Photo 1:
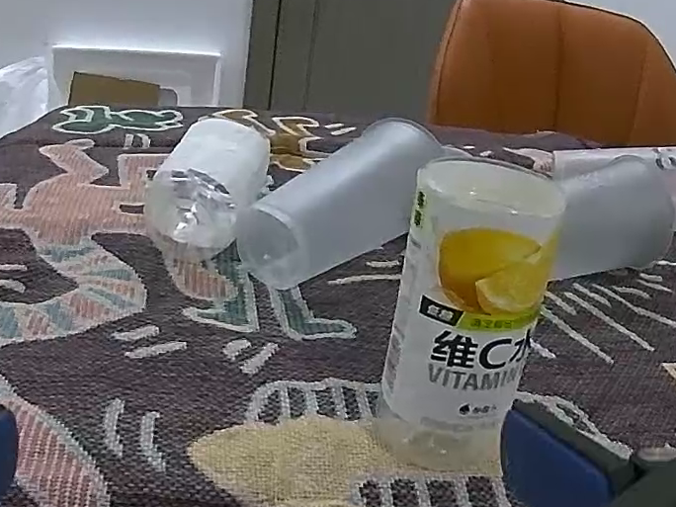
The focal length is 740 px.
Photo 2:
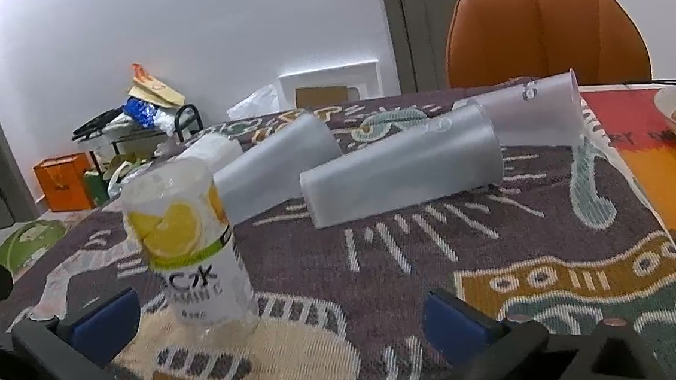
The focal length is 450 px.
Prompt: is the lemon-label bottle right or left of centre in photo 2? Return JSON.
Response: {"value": "left"}

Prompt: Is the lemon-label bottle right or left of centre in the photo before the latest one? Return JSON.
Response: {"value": "right"}

